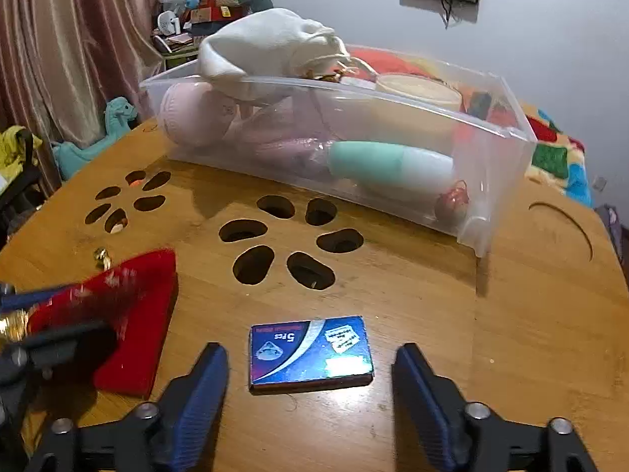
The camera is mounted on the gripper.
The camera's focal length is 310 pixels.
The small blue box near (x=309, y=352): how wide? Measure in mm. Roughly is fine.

Approx. 29 mm.

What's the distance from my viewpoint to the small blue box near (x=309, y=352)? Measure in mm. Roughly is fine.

Approx. 118 mm.

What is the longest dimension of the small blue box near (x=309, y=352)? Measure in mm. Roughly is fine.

Approx. 47 mm.

